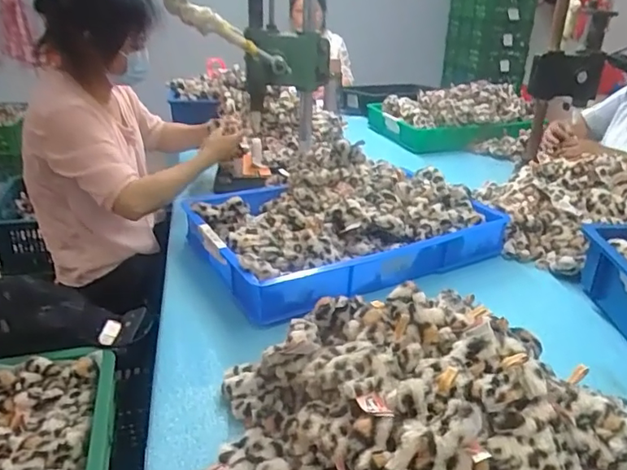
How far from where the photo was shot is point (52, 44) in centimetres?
124.8

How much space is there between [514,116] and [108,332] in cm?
150.1

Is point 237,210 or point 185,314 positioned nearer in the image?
point 185,314

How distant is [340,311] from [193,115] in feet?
4.537

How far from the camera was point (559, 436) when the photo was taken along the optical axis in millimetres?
527

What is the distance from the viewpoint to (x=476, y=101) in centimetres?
182.5

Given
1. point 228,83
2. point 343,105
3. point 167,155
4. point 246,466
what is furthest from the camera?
point 343,105

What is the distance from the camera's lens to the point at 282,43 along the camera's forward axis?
1.275 metres

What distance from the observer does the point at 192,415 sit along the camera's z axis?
65.1 cm

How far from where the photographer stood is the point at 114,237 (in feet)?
4.289

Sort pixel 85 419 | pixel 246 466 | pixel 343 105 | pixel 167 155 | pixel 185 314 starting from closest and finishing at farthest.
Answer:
pixel 246 466 < pixel 85 419 < pixel 185 314 < pixel 167 155 < pixel 343 105

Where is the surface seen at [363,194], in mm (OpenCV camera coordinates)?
(106, -85, 1110)

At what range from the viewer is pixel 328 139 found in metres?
1.602

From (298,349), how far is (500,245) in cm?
63.5

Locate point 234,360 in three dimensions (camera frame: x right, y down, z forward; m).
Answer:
(-0.106, 0.170, 0.721)

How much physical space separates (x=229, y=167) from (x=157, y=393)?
31.55 inches

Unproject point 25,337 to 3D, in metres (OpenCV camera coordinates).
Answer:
(-0.476, 0.171, 0.903)

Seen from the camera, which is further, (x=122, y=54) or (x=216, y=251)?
(x=122, y=54)

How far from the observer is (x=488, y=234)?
1.047m

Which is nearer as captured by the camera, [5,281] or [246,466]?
[246,466]

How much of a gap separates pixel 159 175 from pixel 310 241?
0.503 metres

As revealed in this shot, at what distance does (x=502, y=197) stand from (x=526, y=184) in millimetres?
61

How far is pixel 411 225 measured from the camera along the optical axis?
0.995 meters
